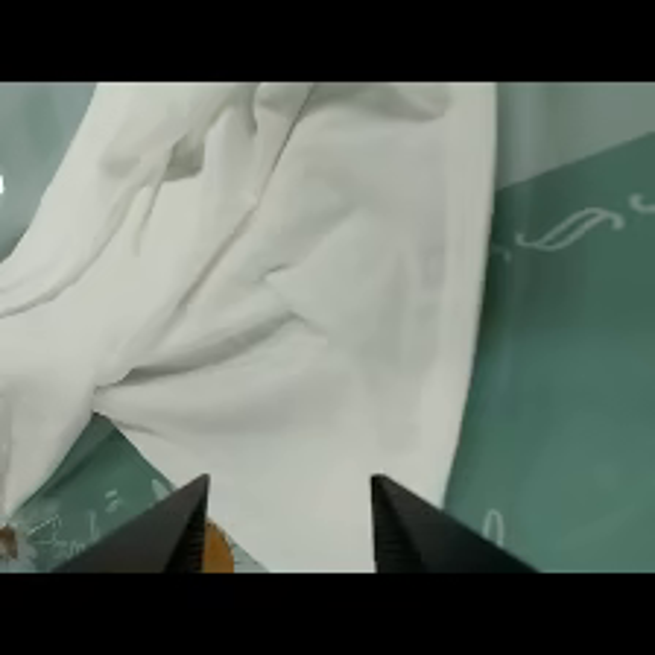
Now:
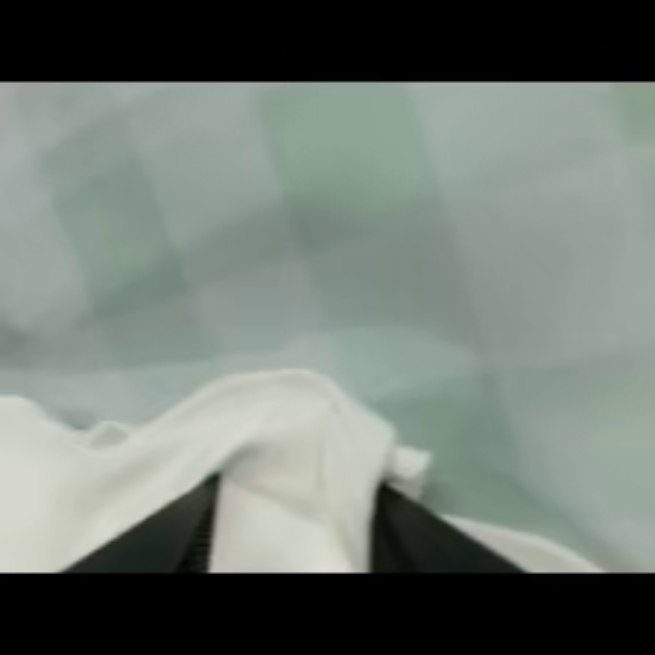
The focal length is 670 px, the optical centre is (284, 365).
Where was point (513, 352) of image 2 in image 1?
out of view
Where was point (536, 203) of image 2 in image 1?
out of view
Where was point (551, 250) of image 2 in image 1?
out of view
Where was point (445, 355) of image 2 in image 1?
out of view
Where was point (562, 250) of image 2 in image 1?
out of view
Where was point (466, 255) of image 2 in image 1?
out of view
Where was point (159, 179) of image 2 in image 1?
out of view
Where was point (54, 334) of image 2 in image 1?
out of view
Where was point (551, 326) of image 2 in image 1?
out of view
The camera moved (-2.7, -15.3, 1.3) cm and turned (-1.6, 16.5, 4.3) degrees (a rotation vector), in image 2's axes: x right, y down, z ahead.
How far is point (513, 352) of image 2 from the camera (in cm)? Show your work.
In image 1: out of view, so can't triangulate
Depth by eye ≈ 16.2 cm
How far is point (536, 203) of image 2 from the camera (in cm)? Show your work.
In image 1: out of view, so can't triangulate
Depth by eye ≈ 14.9 cm
